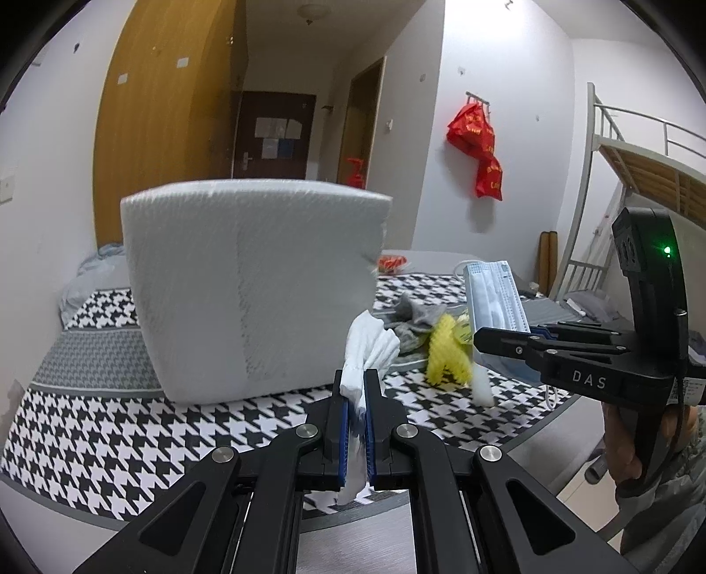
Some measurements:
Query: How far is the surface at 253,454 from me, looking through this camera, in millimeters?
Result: 70
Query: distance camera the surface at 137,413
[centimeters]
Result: 16.1
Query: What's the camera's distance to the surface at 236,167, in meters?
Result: 3.128
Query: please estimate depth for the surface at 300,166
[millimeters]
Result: 3437
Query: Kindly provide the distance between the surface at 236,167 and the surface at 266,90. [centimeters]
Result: 119.8
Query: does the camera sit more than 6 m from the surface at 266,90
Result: No.
